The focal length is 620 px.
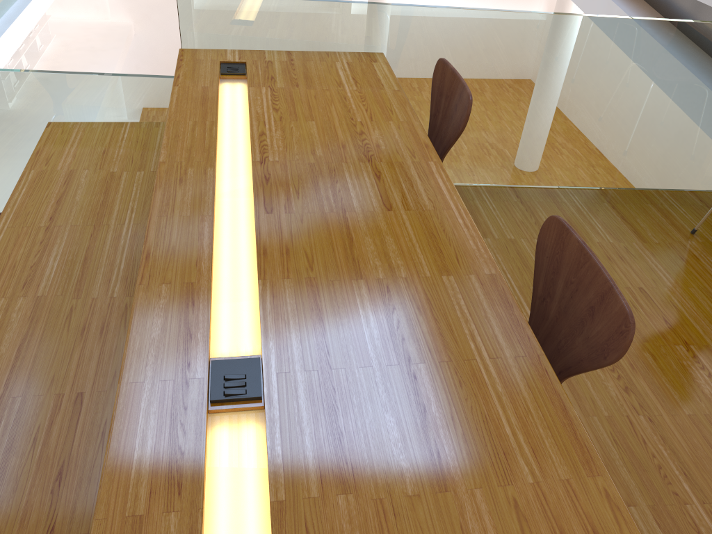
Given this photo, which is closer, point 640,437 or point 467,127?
point 640,437

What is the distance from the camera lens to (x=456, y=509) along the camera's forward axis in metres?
0.89

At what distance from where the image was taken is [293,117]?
6.11ft

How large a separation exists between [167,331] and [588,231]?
200cm

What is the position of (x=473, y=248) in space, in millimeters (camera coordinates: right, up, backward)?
(266, 42, -1397)

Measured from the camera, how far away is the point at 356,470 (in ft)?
3.04

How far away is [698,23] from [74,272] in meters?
2.45

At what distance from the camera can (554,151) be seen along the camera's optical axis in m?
2.74

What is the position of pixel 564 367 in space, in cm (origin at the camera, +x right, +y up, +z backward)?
(44, -21, -131)

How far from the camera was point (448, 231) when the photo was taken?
1443mm

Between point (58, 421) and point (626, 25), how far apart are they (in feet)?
7.83

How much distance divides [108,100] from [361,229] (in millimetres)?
1531

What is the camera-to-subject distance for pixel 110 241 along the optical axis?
5.99 feet

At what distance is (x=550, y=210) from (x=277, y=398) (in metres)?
2.01

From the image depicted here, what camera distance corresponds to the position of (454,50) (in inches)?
95.4

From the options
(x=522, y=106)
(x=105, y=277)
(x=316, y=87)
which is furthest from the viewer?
(x=522, y=106)

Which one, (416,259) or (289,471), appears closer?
(289,471)

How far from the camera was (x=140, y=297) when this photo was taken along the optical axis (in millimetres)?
1187

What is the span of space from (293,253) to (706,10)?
13.2 feet

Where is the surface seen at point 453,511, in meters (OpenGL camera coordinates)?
(0.14, -0.35, -0.88)

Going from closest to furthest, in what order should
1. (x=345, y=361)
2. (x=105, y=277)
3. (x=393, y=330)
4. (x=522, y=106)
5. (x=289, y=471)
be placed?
(x=289, y=471) → (x=345, y=361) → (x=393, y=330) → (x=105, y=277) → (x=522, y=106)

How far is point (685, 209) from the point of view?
280cm

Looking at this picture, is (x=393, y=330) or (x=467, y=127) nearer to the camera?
(x=393, y=330)
